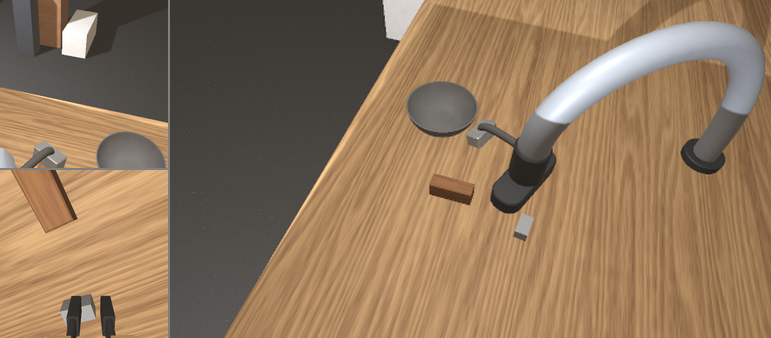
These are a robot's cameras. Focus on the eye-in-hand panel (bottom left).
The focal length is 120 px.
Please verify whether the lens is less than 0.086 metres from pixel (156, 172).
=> no
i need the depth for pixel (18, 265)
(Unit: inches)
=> 6.6 inches, roughly.
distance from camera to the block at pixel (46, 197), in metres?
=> Depth: 0.105 metres.
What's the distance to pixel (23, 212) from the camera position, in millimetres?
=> Its depth is about 146 millimetres.
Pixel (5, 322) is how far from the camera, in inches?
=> That's 8.0 inches.
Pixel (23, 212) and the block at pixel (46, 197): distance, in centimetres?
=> Close to 5.6 centimetres.
